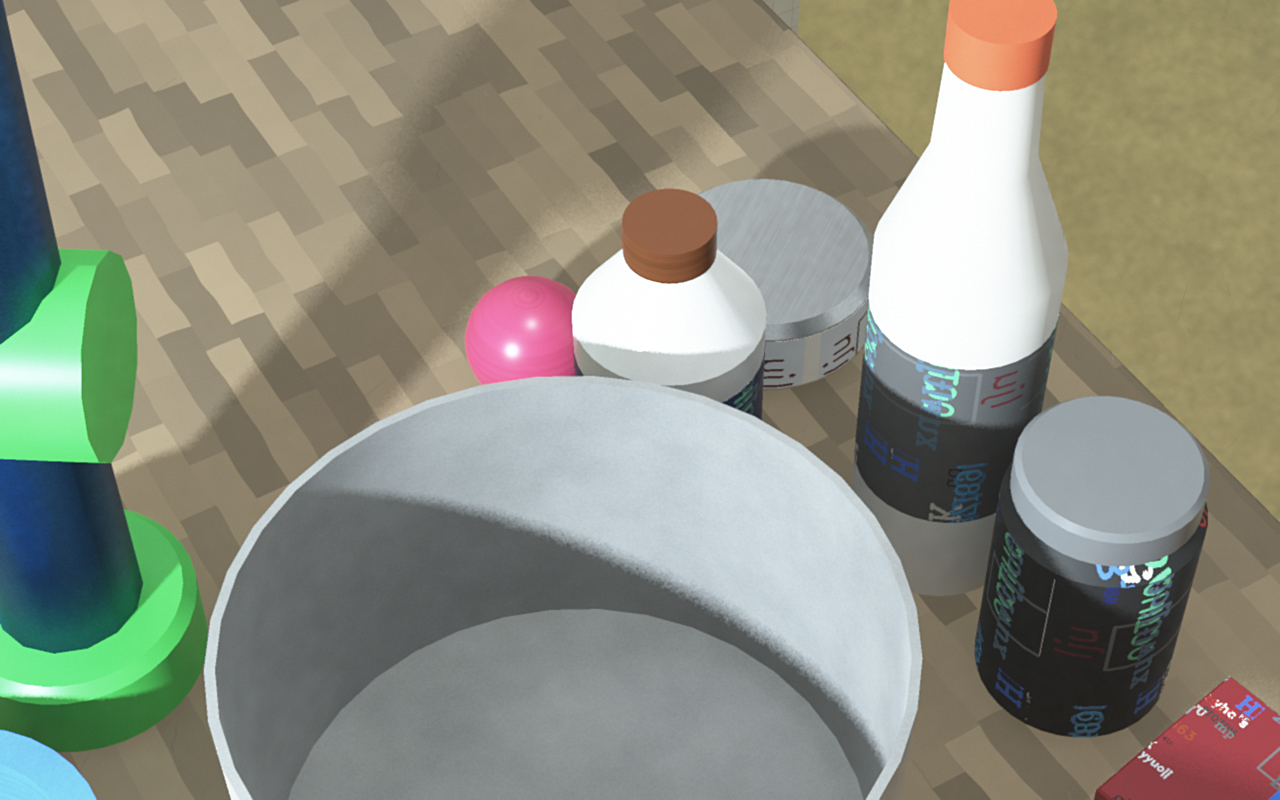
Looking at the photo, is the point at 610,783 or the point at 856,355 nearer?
the point at 610,783

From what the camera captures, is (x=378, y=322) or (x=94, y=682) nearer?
(x=94, y=682)

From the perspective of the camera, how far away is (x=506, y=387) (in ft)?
2.390

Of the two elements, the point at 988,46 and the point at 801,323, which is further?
the point at 801,323

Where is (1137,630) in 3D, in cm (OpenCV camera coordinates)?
(15.3, 7.1, 73.0)

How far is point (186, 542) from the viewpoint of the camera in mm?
836

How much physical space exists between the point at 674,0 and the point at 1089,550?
1.357 feet

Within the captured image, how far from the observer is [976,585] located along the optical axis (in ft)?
2.683

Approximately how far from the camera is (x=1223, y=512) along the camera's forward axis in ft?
2.761

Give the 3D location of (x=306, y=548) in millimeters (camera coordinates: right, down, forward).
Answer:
(-101, 45, 721)

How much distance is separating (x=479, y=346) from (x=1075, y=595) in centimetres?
24.4

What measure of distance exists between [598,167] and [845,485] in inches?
11.77

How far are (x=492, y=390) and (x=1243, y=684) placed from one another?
0.895 ft

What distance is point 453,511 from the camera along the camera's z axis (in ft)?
2.495

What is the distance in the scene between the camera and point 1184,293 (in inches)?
79.89

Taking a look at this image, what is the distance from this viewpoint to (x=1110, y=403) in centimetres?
73.5

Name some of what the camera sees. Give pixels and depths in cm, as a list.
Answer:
- bottle (962, 302): 71.3 cm
- jar (1091, 565): 71.2 cm

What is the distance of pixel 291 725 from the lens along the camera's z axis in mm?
750
